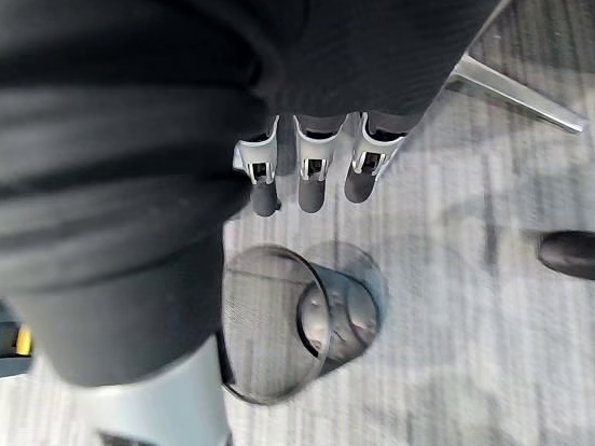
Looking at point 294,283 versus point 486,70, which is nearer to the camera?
point 486,70

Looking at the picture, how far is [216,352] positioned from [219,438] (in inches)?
0.87

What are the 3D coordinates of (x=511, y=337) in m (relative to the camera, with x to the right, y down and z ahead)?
(0.326, 0.175, 0.497)

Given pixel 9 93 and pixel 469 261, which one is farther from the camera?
pixel 469 261

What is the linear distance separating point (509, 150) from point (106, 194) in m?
0.620

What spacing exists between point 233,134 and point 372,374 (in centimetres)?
62.0

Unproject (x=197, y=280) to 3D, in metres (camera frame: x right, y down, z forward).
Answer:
(-0.020, 0.012, 0.064)

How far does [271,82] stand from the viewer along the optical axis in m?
0.065

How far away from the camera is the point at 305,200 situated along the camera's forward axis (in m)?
0.172

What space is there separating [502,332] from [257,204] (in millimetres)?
516

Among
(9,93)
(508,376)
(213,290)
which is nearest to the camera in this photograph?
(9,93)

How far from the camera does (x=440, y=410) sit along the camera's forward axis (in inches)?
20.84

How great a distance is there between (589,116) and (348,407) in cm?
61.7

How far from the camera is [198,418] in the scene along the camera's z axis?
70 mm

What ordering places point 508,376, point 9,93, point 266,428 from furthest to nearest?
point 266,428
point 508,376
point 9,93

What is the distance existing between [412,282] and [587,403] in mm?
278

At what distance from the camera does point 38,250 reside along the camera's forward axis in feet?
0.154

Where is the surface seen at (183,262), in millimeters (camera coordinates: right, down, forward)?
(-21, 7, 61)

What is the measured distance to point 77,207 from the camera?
0.047 meters

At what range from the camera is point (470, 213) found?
0.547m

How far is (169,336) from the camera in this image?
0.203ft

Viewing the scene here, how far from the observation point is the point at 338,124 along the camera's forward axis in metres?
0.117

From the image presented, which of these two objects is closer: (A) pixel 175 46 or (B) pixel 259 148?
(A) pixel 175 46
